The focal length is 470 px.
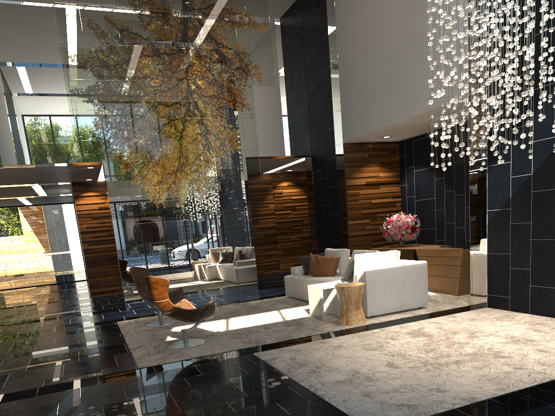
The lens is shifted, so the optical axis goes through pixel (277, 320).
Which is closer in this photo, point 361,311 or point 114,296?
point 361,311

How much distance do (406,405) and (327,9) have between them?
8.45m

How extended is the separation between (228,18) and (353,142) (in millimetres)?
3112

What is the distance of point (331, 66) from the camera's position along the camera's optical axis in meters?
8.96

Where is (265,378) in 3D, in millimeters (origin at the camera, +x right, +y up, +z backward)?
(-107, -537, -4274)

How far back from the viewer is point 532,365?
13.0 ft

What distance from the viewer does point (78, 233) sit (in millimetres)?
16965

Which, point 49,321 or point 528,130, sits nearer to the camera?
point 528,130

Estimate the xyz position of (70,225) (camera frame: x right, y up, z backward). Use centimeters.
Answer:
(-747, 341, -1684)

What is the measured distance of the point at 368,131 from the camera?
8213 millimetres

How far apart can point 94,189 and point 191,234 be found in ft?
11.6

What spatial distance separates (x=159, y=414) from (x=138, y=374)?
4.04 feet

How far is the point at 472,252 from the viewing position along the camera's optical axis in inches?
255

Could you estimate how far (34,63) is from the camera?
8053 millimetres

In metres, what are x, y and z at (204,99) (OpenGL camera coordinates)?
(-1.31, 3.94, -8.33)

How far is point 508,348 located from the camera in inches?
177

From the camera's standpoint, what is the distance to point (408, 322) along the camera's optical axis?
596 cm

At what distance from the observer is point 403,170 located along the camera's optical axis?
948 cm

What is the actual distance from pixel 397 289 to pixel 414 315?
16.8 inches

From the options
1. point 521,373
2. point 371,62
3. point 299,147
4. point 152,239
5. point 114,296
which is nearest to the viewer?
point 521,373

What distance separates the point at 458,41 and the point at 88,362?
6213 mm

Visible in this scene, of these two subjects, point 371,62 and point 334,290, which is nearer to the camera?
point 334,290

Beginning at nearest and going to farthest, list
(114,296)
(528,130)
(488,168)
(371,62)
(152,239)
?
(528,130) < (488,168) < (371,62) < (152,239) < (114,296)
